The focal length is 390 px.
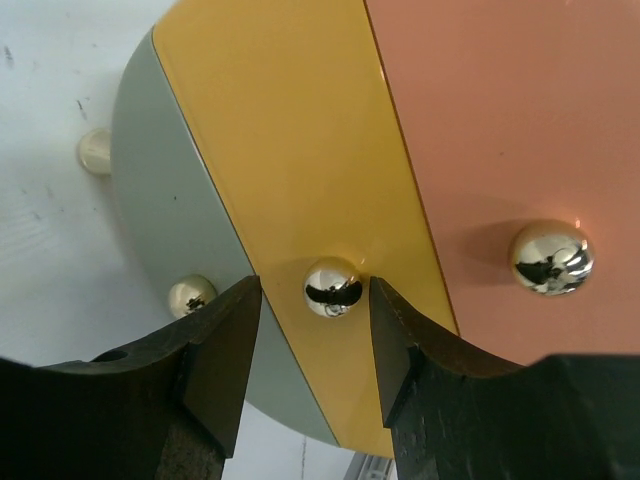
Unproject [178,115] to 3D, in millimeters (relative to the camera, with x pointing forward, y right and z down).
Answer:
(152, -58, -47)

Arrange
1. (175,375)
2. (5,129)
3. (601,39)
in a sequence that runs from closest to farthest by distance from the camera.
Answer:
(175,375)
(601,39)
(5,129)

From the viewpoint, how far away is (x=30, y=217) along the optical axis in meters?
0.186

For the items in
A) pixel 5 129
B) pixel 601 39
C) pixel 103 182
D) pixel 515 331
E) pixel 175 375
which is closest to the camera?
pixel 175 375

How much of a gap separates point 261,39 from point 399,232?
7.8cm

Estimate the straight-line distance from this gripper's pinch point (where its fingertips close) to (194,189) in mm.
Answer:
66

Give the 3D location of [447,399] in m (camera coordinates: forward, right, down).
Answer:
(0.052, 0.016, 0.022)

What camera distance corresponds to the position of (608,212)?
111 mm

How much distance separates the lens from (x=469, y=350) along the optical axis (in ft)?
0.265

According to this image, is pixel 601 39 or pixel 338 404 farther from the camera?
pixel 338 404

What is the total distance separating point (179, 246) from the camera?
0.185 metres

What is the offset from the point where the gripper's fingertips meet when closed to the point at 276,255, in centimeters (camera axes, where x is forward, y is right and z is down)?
(1.2, -1.6, -1.2)

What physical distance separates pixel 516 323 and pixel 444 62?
88mm

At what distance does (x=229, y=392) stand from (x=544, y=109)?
115 millimetres

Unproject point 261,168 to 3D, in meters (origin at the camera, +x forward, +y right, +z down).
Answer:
(0.147, -0.025, -0.026)

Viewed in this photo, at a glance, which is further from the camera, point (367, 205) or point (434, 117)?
point (367, 205)

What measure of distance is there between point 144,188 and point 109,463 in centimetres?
14.5

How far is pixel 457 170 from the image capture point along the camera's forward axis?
11.9 centimetres

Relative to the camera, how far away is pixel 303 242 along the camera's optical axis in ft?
0.503

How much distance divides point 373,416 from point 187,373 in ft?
0.429

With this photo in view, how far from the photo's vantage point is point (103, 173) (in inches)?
8.46

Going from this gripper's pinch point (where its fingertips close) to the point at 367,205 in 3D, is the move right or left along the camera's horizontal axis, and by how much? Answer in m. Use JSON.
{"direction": "right", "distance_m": 0.019}

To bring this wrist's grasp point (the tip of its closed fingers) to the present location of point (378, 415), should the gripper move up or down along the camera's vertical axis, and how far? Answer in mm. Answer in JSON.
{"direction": "down", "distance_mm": 64}

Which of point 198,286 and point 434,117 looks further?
point 198,286

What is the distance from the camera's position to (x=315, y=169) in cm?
13.8

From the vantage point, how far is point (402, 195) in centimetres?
12.9

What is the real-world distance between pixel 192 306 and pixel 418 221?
113mm
